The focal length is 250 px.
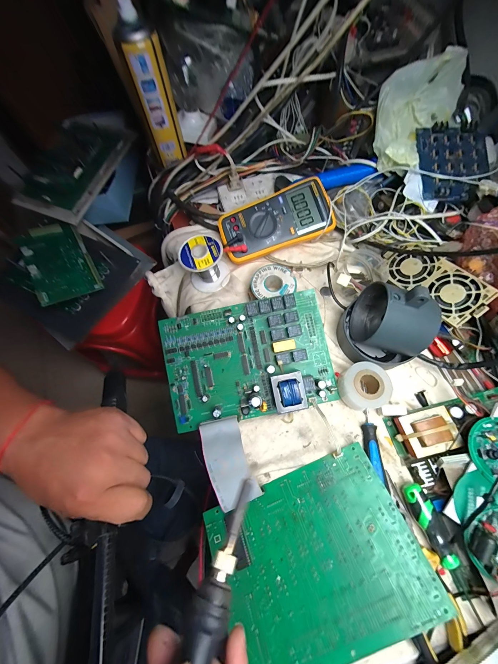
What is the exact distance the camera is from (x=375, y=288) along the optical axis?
0.332 metres

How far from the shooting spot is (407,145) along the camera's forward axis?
39.5 cm

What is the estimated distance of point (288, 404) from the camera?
31.7cm

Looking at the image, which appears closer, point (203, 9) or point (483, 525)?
point (483, 525)

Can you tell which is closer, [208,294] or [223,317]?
[223,317]

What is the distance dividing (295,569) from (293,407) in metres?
0.170

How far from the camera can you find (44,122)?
830 mm

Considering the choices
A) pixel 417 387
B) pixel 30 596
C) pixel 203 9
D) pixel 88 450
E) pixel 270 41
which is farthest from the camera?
pixel 270 41

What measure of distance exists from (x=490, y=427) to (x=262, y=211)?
406mm

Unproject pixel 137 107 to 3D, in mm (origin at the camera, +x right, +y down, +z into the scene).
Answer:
(-243, -491, 553)

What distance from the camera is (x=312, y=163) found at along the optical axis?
46.5 centimetres

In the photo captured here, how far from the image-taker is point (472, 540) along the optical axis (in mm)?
256

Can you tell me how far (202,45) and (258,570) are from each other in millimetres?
785

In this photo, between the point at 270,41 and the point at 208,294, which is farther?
the point at 270,41

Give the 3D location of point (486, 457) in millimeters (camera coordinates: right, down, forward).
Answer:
(256, 135, 273)

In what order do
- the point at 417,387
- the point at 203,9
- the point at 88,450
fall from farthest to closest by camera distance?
the point at 203,9
the point at 417,387
the point at 88,450

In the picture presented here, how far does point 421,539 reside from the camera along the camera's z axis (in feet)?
0.949

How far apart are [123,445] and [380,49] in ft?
2.153

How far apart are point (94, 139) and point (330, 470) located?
2.716 feet

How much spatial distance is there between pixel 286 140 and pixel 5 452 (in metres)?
0.588

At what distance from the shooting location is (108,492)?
20.4 centimetres

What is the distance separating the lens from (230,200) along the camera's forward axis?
469mm

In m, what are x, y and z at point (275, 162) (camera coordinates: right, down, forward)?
(0.050, -0.313, 0.470)
